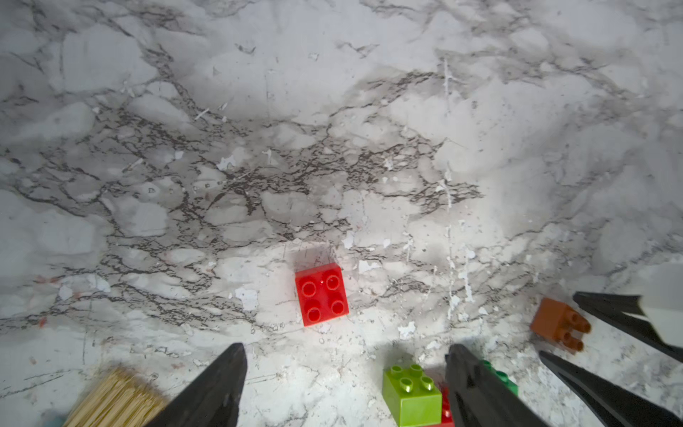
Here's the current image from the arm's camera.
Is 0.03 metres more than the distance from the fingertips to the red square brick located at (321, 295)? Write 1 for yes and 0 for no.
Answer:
0
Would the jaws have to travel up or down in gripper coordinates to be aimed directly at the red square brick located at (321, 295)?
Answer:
down
